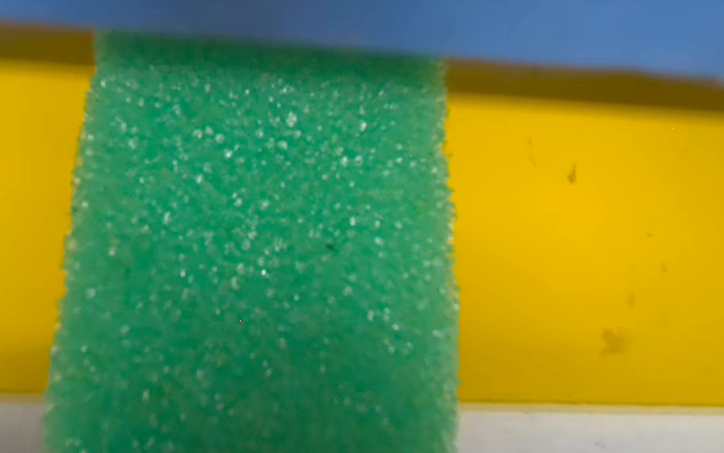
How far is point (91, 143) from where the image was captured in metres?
0.085

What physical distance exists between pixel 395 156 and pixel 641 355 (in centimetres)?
11.9

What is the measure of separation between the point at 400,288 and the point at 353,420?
0.021 meters

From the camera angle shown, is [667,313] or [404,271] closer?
[404,271]

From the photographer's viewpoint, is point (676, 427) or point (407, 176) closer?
point (407, 176)

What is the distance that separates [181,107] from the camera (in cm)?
9.0

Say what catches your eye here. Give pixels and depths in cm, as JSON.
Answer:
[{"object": "green sponge", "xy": [254, 266], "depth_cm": 8.6}]

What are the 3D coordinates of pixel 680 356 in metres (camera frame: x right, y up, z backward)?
(0.089, -0.034, -0.184)

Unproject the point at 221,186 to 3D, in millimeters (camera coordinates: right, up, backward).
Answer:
(-24, 6, -88)

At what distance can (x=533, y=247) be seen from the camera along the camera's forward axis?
0.609 ft

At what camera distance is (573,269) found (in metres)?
0.187

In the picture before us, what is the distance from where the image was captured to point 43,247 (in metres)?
0.138

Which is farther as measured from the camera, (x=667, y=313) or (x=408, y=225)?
(x=667, y=313)

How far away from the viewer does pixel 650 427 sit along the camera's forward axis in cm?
18.5

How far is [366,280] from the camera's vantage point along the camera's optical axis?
90 millimetres

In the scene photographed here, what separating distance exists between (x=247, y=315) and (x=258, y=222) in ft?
0.047

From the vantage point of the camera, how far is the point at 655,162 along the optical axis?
0.216m
